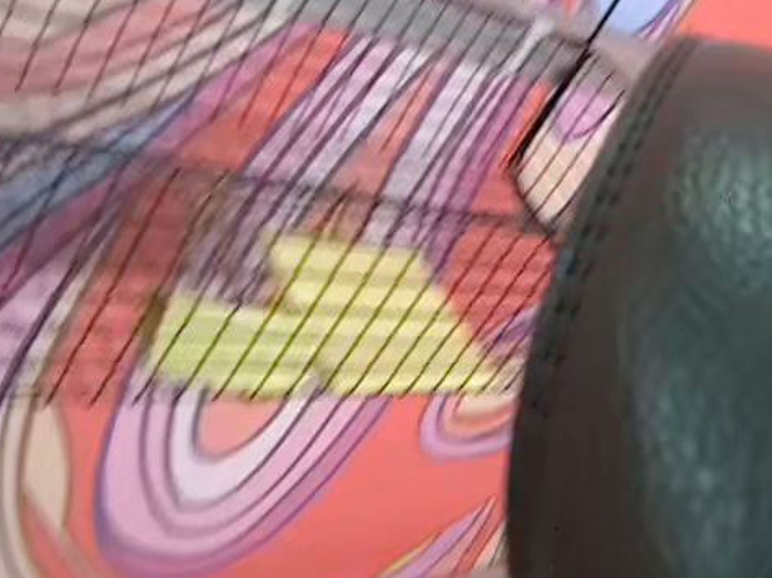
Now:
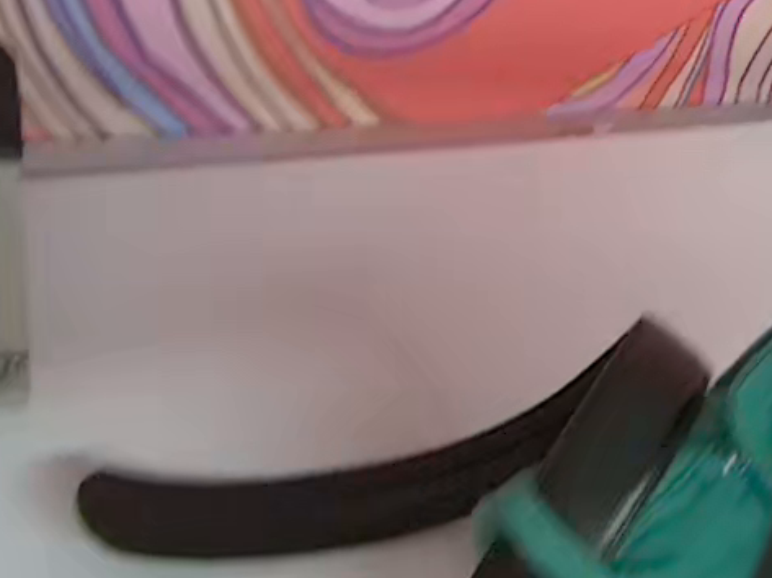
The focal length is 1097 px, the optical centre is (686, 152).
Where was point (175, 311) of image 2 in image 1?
out of view
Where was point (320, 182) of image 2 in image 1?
out of view
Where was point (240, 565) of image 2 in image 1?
out of view
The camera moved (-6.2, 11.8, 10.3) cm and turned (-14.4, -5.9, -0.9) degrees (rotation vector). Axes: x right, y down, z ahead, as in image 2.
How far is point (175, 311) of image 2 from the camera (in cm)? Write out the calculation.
Same point in image 1: out of view, so can't triangulate
Estimated depth ≈ 51.5 cm
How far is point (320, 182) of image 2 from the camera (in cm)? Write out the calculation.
Same point in image 1: out of view, so can't triangulate
Estimated depth ≈ 61.8 cm
